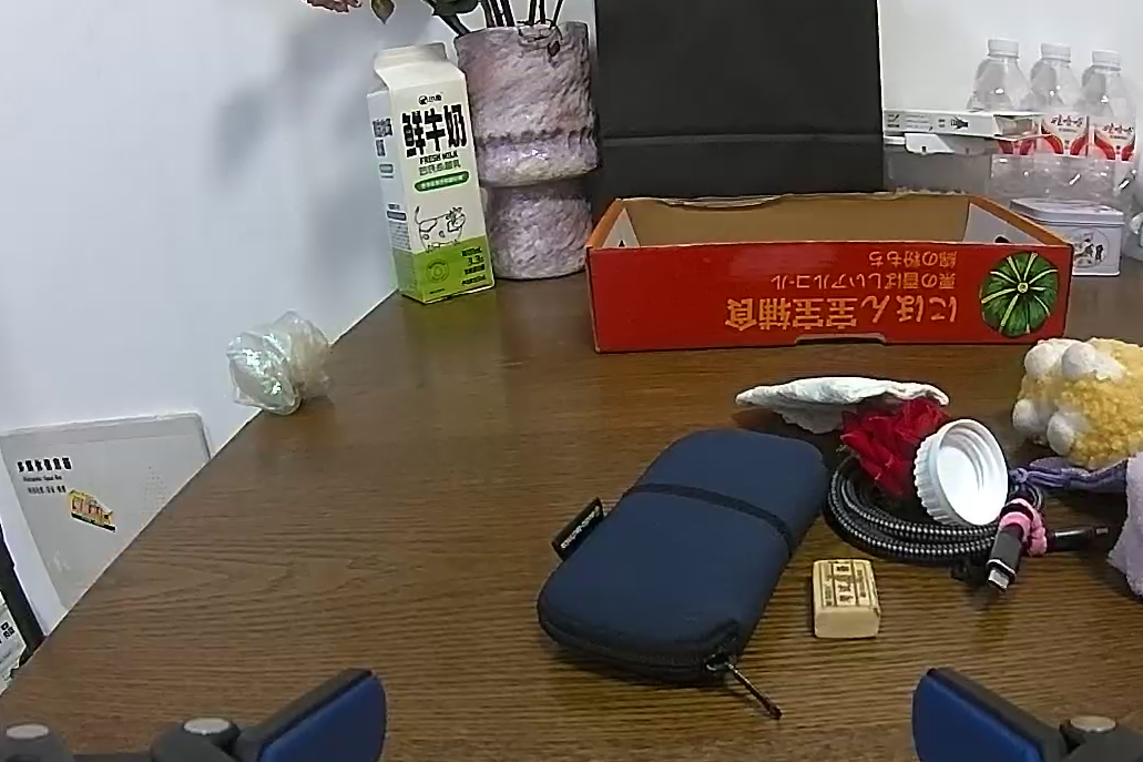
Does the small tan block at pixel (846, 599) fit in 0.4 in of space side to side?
no
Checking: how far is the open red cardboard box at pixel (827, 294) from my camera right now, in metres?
0.516
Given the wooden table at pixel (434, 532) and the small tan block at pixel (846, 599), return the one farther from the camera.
wooden table
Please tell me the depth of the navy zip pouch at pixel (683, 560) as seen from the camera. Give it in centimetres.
26.8
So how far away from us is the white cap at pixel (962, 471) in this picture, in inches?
11.9
